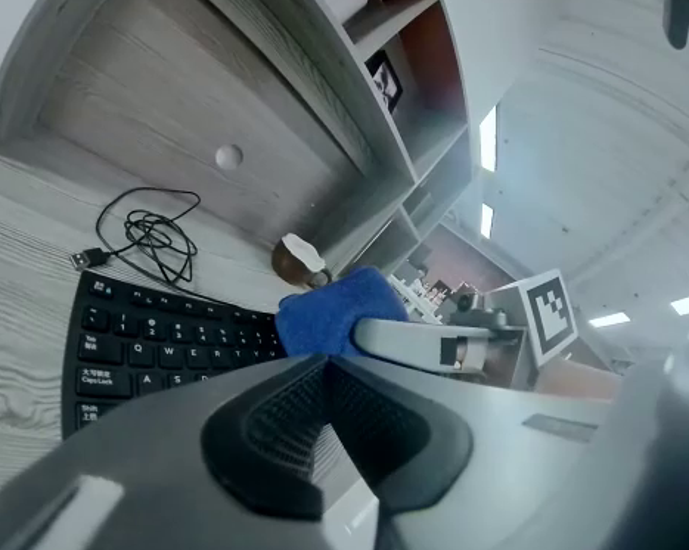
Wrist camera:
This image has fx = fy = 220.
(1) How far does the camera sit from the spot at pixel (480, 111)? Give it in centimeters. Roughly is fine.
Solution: 69 cm.
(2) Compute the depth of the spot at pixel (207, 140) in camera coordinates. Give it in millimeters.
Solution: It's roughly 289 mm from the lens.
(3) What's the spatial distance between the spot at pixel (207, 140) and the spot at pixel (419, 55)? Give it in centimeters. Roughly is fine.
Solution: approx 47 cm
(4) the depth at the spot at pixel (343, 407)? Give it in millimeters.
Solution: The camera is 103 mm from the spot at pixel (343, 407).
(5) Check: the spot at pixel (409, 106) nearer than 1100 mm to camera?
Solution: yep
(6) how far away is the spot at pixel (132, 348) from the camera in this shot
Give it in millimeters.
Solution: About 98 mm.
